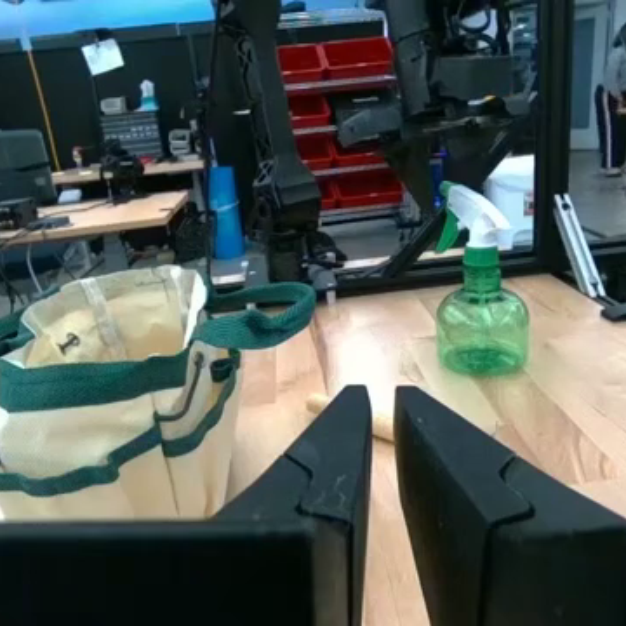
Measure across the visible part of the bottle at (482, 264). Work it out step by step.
Physical size ~ 16.2 cm
Edges: (482, 195), (482, 374)
Size in the image = 374 - 195 = 179 px
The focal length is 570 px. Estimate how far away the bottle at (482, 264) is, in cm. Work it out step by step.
Distance = focal length * physical size / size in the image = 570 * 16.2 / 179 = 51.6 cm
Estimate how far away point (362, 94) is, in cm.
440.0
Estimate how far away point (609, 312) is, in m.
0.618
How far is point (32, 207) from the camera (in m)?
2.095
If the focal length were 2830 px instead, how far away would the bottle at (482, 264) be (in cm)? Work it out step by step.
Distance = focal length * physical size / size in the image = 2830 * 16.2 / 179 = 256.1 cm
